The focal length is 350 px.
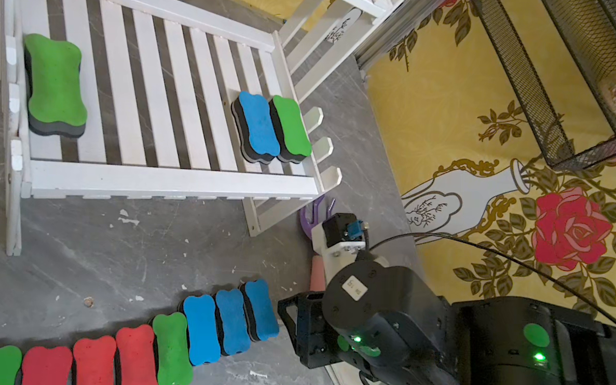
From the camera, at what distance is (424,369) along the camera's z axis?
26.1cm

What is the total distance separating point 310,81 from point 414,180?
1.722 feet

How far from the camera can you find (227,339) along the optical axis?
383mm

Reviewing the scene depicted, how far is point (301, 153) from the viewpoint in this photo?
389 millimetres

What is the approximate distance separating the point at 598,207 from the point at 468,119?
0.268 metres

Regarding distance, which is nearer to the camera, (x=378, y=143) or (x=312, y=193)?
(x=312, y=193)

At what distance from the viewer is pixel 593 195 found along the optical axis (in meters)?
0.657

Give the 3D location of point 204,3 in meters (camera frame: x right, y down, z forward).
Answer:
(-0.191, -0.315, 0.634)

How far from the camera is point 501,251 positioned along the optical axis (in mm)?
737

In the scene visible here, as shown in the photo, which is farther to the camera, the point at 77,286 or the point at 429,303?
the point at 77,286

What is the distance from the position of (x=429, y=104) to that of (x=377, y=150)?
15.6 cm

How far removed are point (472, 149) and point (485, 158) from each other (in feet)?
0.107

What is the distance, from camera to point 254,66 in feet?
1.410

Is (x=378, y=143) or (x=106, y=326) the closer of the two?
(x=106, y=326)

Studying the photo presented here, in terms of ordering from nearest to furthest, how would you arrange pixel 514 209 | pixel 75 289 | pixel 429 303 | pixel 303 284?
pixel 429 303 < pixel 75 289 < pixel 303 284 < pixel 514 209

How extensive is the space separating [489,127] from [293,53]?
50.1 centimetres

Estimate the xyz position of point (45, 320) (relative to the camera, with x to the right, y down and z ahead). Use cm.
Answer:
(-24.9, 11.4, 28.3)

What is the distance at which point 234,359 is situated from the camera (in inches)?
15.71

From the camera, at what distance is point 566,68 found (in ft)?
2.286

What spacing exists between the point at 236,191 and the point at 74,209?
0.188 m

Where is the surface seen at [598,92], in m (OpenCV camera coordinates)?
(0.391, -0.124, 0.569)

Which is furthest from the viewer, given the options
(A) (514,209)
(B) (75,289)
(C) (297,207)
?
(A) (514,209)

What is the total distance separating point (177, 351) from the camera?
0.339 m
